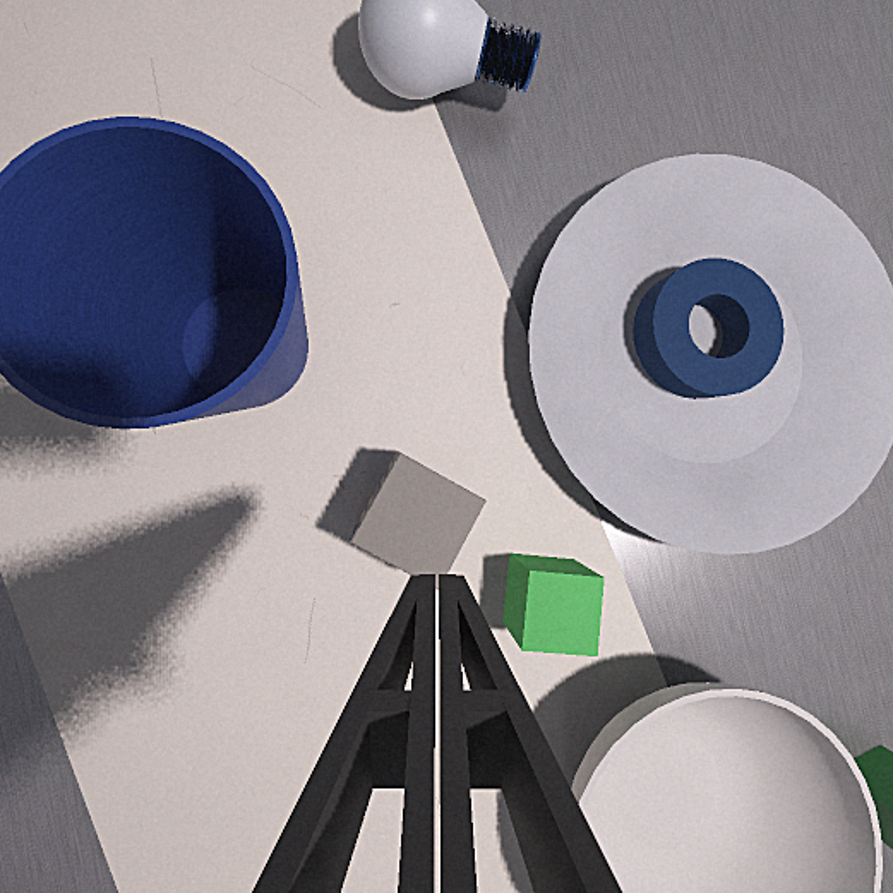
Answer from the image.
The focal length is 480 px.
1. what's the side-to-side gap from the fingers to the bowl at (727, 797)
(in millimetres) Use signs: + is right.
146
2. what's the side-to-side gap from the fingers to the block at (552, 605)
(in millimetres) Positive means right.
50
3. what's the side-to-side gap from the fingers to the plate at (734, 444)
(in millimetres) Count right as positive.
157
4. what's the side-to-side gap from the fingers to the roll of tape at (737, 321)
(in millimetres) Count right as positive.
153
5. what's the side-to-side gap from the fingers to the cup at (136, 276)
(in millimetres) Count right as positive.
-118
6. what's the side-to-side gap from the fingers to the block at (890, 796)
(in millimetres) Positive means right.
217
